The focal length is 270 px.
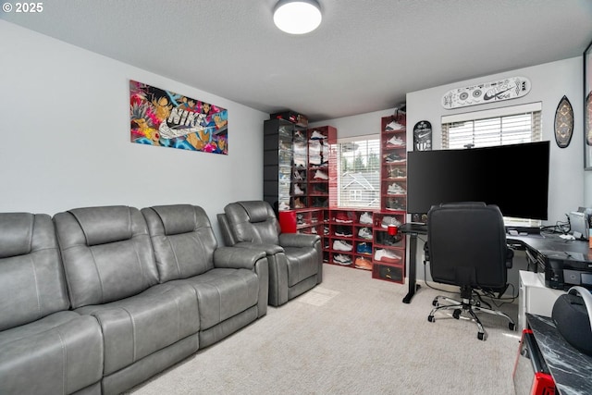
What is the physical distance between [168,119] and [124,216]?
1.25 metres

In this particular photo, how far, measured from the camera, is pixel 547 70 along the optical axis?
274cm

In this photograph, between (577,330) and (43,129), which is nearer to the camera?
(577,330)

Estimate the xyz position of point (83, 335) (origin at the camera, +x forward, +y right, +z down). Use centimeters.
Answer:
(148, -115, 75)

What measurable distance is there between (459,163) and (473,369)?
2.02 meters

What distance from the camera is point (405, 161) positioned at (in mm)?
3859

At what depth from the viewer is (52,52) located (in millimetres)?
2211

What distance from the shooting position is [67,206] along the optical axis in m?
2.32

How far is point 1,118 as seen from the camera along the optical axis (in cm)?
198

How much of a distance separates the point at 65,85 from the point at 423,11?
2.88m

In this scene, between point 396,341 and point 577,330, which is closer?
point 577,330

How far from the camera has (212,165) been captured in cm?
356

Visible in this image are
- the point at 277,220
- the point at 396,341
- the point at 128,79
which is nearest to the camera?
the point at 396,341

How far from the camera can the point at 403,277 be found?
3637mm

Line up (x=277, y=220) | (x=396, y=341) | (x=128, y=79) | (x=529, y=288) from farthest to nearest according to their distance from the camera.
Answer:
1. (x=277, y=220)
2. (x=128, y=79)
3. (x=396, y=341)
4. (x=529, y=288)

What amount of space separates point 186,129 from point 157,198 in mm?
875

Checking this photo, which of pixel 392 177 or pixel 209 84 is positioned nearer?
pixel 209 84

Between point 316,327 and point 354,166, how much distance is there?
2934mm

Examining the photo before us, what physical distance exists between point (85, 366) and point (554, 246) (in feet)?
10.4

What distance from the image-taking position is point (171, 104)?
3.05m

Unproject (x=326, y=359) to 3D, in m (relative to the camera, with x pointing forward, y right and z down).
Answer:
(2.00, 0.22, 1.19)

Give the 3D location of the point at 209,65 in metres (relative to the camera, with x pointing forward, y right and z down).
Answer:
(2.73, -0.87, -1.33)

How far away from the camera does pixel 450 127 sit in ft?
11.0
